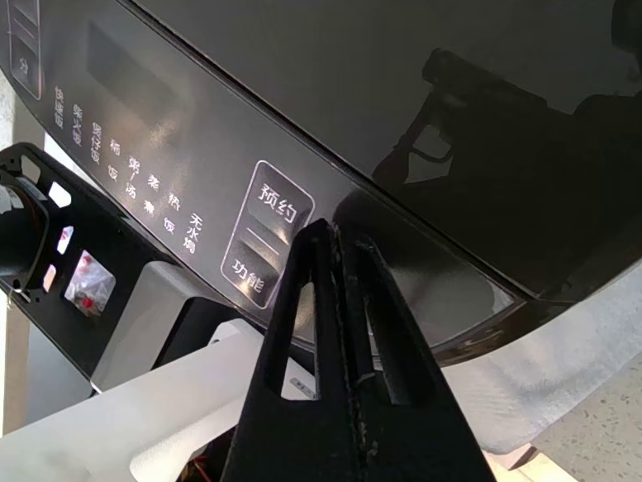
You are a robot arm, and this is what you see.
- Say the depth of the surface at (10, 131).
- About 22.2 in from the camera.
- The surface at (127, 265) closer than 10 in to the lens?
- No
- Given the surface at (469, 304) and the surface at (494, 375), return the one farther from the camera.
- My answer is the surface at (494, 375).
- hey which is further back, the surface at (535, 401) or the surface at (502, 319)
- The surface at (535, 401) is further away.
